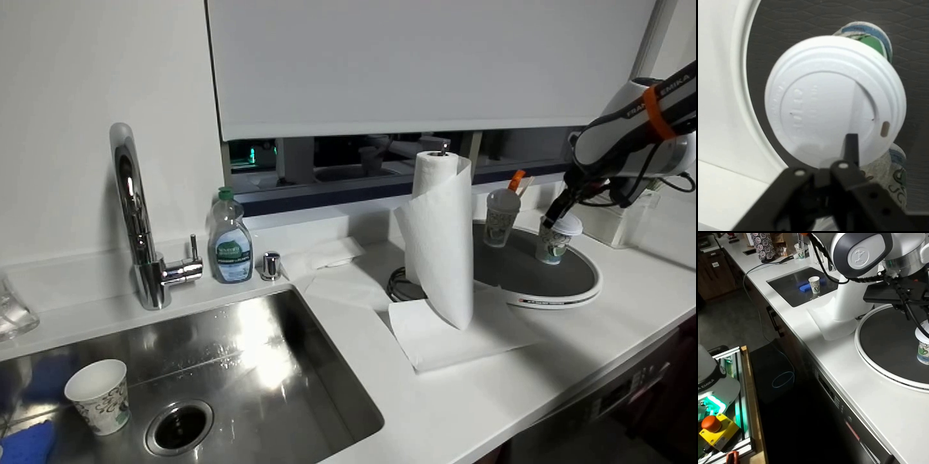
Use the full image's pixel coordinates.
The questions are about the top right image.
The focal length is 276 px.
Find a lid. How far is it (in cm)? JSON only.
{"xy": [826, 105], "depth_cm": 16.2}
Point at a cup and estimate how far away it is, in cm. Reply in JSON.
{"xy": [867, 36], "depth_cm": 22.2}
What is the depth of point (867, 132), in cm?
16.8
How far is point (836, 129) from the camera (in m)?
0.17
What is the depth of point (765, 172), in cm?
47.3
